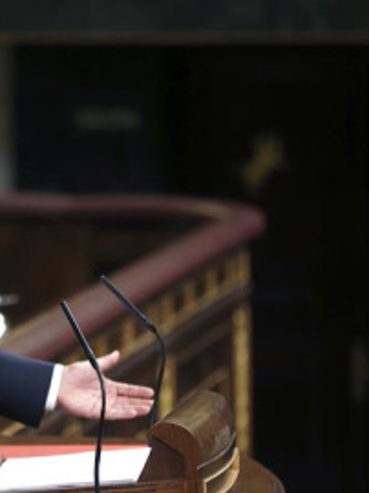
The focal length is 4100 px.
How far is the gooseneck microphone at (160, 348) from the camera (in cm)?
556.8
